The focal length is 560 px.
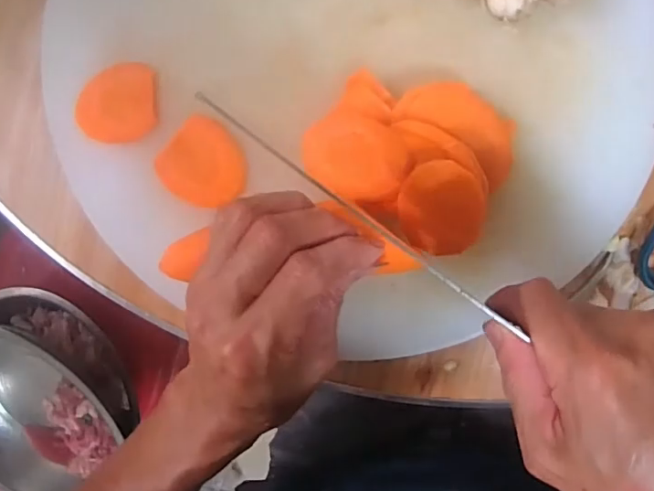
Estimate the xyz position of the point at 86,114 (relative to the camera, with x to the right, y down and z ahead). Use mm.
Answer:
(-156, -80, 333)

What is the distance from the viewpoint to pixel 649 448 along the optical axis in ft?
0.581

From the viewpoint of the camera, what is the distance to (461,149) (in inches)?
11.53

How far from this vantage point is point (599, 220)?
1.030ft

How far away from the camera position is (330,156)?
0.310m

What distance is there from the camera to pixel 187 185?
33.0cm

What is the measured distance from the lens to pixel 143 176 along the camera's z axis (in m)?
0.334

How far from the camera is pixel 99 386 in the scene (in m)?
0.596

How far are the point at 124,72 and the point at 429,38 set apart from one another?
0.632ft

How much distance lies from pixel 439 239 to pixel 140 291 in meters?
0.198

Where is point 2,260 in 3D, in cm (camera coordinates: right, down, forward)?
(-43.5, 3.4, 66.8)

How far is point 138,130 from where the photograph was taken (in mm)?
329

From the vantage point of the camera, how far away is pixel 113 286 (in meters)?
0.371

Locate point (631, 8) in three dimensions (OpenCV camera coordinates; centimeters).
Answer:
(19.5, -14.7, 29.7)
